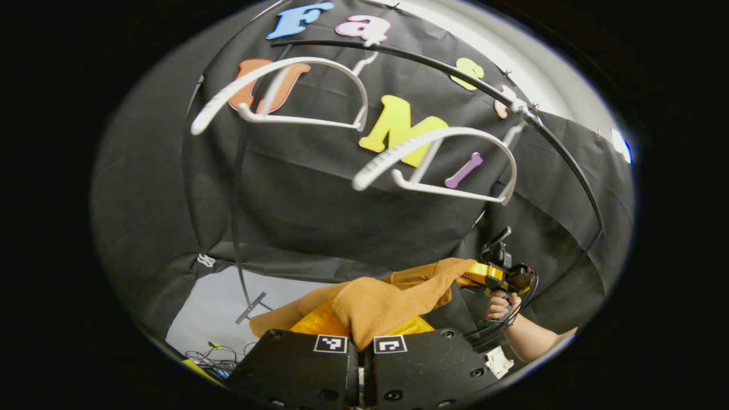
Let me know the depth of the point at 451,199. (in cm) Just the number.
81.6

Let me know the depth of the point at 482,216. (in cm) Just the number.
82.8

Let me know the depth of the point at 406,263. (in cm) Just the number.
108.1

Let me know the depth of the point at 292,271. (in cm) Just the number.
90.0

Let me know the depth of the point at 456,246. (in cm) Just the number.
93.2

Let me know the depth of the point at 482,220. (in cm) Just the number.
82.5

